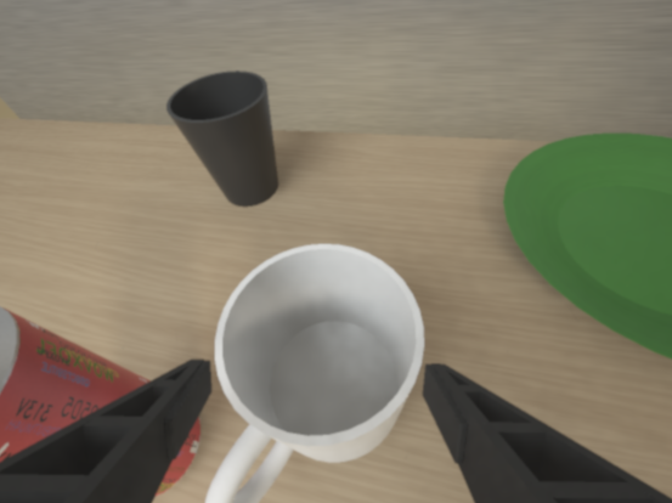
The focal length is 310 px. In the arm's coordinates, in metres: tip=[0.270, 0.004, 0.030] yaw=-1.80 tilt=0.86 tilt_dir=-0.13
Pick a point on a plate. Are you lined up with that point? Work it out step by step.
Plate: pixel (624, 235)
Spot straight below the gripper: (337, 423)
Gap right in the image ≈ 0.220 m
Gap up in the image ≈ 0.125 m
Image right, in the arm's axes = (cos(yaw), sin(yaw)) = (cos(-1.80), sin(-1.80)) = (-0.227, -0.974)
Image up, in the arm's axes = (-sin(yaw), cos(yaw)) = (0.974, -0.227)
Move = gap right · image right + gap up · image up = 0.220 · (-0.227, -0.974) + 0.125 · (0.974, -0.227) = (0.072, -0.243) m
New position = tip + move = (0.270, 0.004) + (0.072, -0.243) = (0.342, -0.239) m
Length of the move = √(0.072² + (-0.243)²) = 0.253 m
Lined up (within 0.02 m)? 0.253 ≥ 0.02, so no
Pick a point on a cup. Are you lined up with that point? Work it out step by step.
Cup: pixel (231, 137)
Spot straight below the gripper: (337, 423)
Gap right in the image ≈ -0.072 m
Gap up in the image ≈ 0.180 m
Image right, in the arm's axes = (cos(yaw), sin(yaw)) = (cos(-1.80), sin(-1.80)) = (-0.227, -0.974)
Image up, in the arm's axes = (-sin(yaw), cos(yaw)) = (0.974, -0.227)
Move = gap right · image right + gap up · image up = -0.072 · (-0.227, -0.974) + 0.180 · (0.974, -0.227) = (0.192, 0.029) m
New position = tip + move = (0.270, 0.004) + (0.192, 0.029) = (0.462, 0.033) m
Length of the move = √(0.192² + 0.029²) = 0.194 m
Lined up (within 0.02 m)? 0.194 ≥ 0.02, so no
